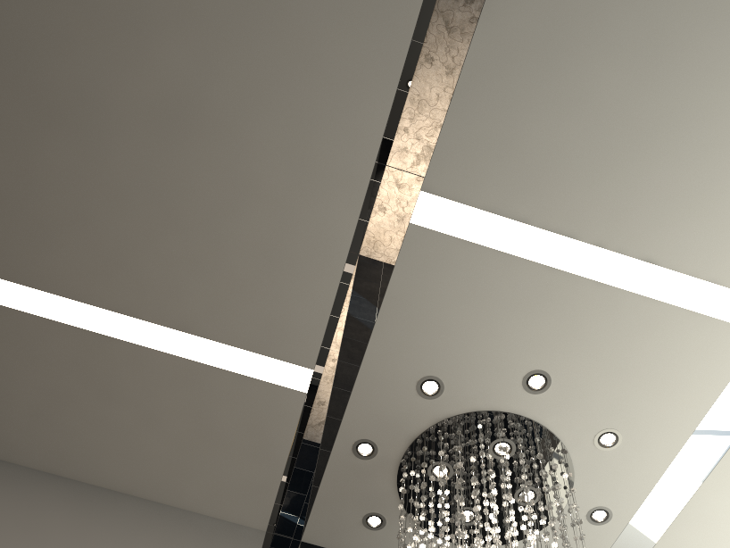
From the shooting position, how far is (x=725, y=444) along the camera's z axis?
5.33 m

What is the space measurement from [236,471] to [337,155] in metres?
2.50

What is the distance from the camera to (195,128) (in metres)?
4.73

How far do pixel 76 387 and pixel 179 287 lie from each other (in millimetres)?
1208

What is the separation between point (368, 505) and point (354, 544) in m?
0.45

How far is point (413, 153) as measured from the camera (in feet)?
15.4

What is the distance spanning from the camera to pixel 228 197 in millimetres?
4884

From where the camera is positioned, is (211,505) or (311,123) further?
(211,505)

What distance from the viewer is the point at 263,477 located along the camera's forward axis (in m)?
5.75

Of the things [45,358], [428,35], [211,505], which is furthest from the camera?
[211,505]

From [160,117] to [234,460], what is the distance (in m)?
2.45

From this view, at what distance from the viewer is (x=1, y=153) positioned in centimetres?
488

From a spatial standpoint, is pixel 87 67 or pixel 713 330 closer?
pixel 87 67

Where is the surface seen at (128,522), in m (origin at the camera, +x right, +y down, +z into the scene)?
(-1.83, 1.88, 5.66)

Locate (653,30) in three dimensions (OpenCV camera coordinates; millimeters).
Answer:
(1445, -1169, 4380)

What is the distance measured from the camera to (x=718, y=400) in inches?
204

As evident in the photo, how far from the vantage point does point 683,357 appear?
5.09m

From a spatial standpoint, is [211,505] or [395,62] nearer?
[395,62]

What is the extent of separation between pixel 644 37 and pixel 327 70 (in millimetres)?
1631

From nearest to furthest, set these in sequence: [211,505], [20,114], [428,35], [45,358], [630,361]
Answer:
[428,35]
[20,114]
[630,361]
[45,358]
[211,505]

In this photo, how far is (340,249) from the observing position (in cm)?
496

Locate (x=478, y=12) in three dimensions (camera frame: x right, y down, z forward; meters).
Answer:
(0.57, -1.27, 4.41)

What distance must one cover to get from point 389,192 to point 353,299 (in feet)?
2.35
